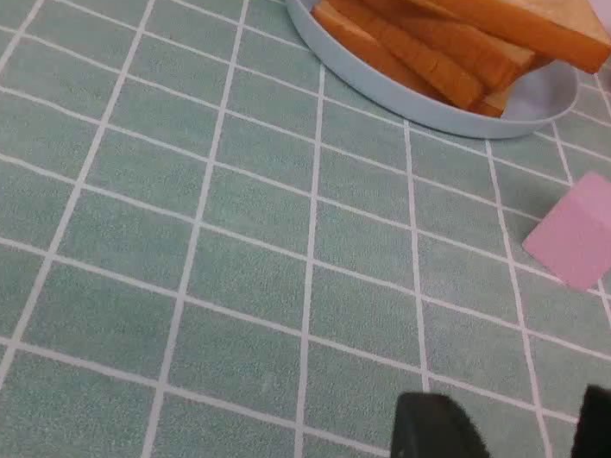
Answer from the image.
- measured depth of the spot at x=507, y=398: 11.9 inches
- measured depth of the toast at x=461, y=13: 15.2 inches
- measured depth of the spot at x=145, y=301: 10.3 inches
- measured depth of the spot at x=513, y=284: 14.0 inches
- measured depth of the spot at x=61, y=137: 11.9 inches
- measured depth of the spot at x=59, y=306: 9.7 inches
